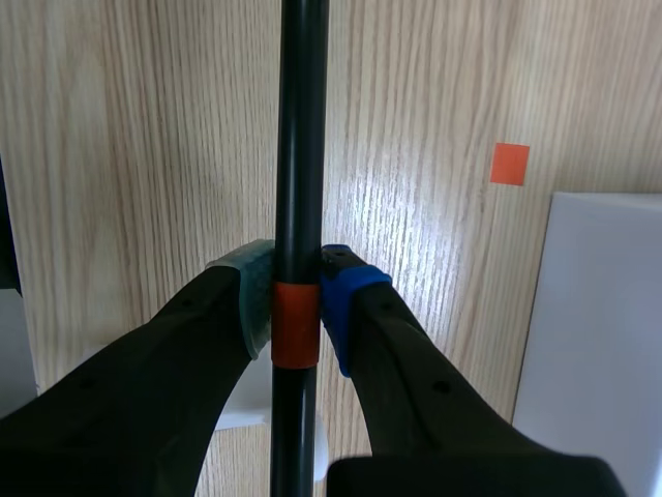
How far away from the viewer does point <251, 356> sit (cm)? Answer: 10.6 centimeters.
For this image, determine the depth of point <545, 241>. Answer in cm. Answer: 21.0 centimeters.
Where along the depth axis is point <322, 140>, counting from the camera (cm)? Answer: 10.1 centimeters.
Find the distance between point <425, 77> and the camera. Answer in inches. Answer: 6.8 inches.
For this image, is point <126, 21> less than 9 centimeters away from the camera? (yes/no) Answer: No.
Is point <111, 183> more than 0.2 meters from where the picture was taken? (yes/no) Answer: No.
